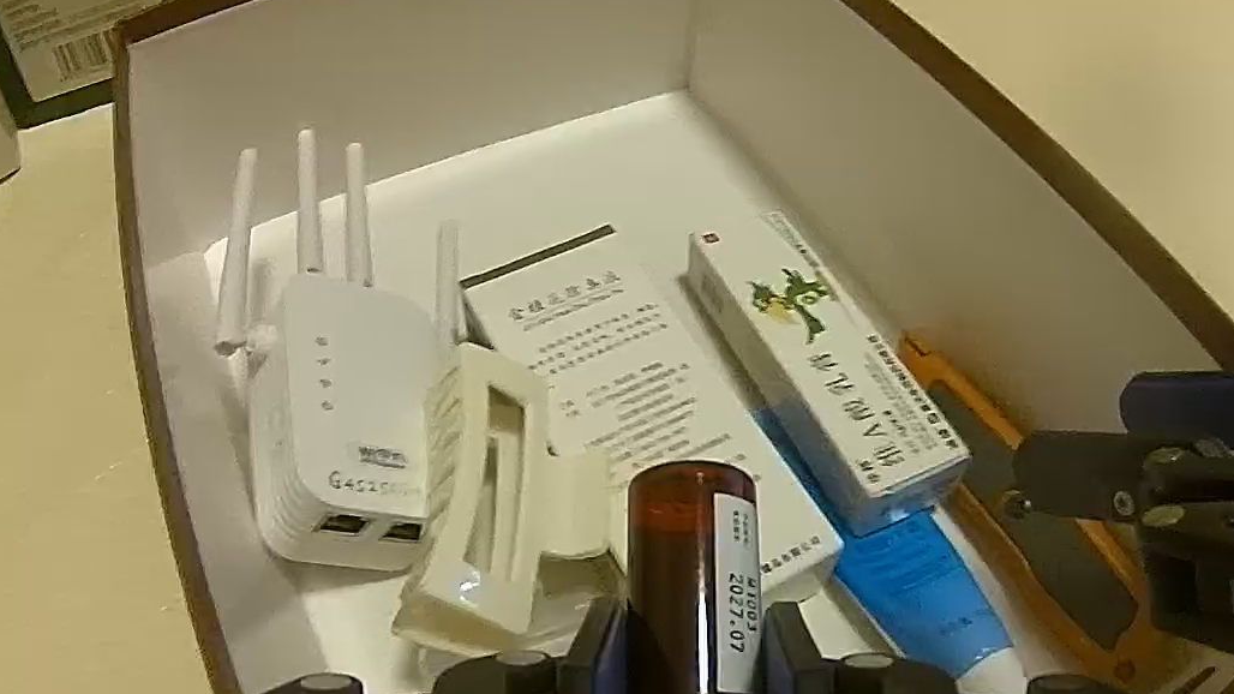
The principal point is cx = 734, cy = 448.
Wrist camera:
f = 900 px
camera frame is x right, y up, z forward. where is the brown bottle, in cm?

[-0.1, -1.8, 14.8]

